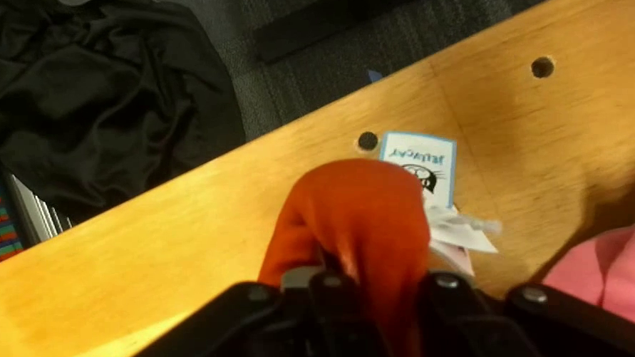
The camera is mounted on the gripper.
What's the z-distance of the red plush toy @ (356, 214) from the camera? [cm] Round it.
It's about 15 cm away.
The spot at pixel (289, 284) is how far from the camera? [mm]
The spot at pixel (289, 284) sits about 135 mm away.
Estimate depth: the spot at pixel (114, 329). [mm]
282 mm from the camera.
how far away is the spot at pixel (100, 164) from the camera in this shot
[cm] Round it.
Its depth is about 116 cm.
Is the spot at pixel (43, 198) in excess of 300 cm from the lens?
no
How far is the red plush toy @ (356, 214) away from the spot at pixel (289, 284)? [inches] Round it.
I get 1 in.
